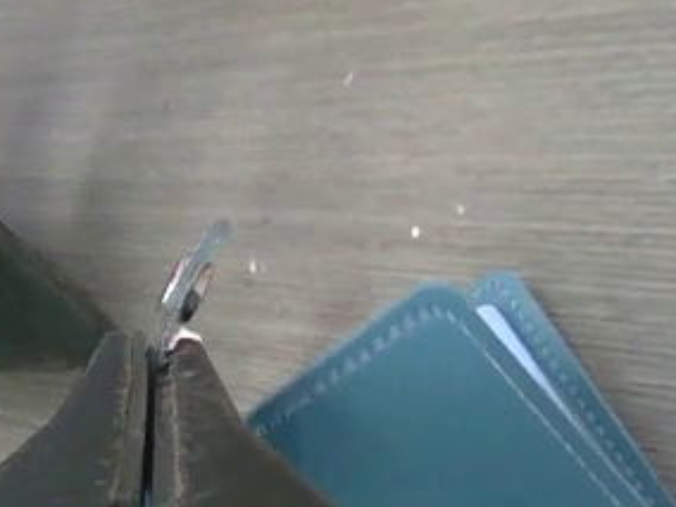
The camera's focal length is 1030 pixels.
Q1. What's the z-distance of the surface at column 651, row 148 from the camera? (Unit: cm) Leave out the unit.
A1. 22.4

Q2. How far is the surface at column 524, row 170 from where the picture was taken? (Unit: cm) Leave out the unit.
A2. 23.6

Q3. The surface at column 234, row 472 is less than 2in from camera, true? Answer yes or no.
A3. no

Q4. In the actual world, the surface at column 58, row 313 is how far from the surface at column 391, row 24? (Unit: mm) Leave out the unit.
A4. 116

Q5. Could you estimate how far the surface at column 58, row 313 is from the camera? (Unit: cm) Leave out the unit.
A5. 27.3

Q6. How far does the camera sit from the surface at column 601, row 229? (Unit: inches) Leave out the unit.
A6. 8.8

